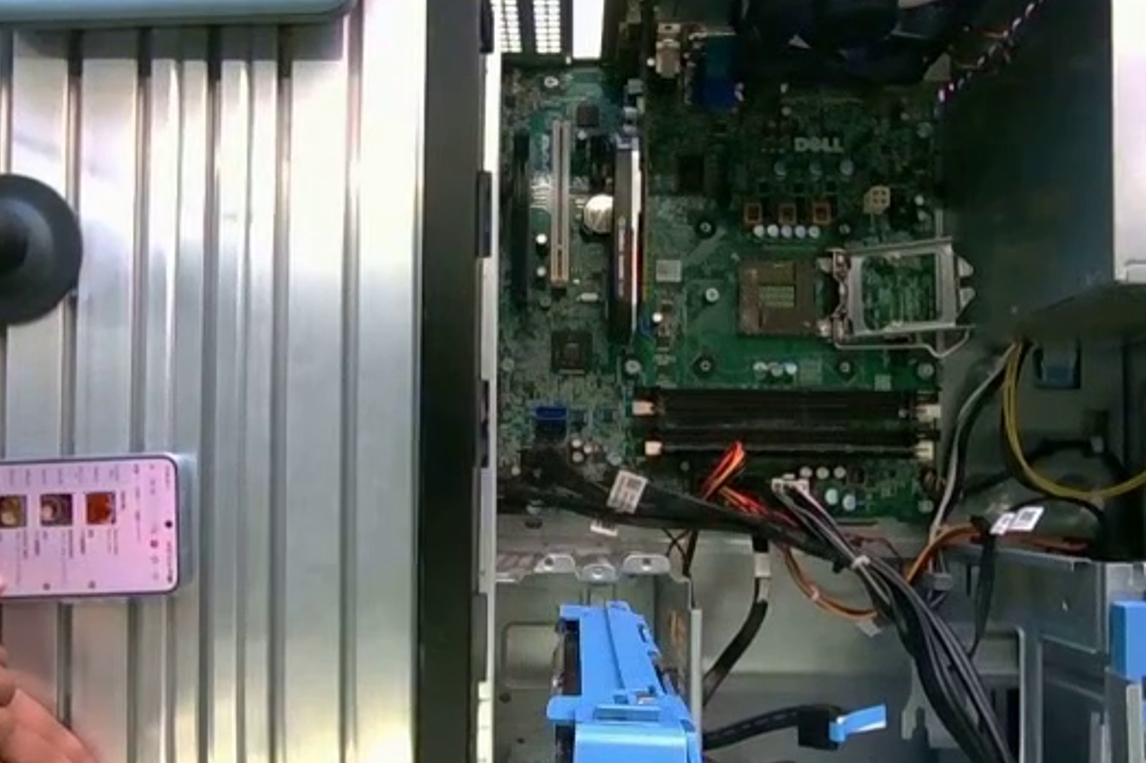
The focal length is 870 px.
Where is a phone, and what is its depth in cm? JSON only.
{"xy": [57, 525], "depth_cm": 46.9}
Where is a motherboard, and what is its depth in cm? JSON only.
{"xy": [729, 263], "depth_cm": 46.6}
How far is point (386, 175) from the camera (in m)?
0.483
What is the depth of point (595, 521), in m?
0.408
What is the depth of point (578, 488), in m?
0.403
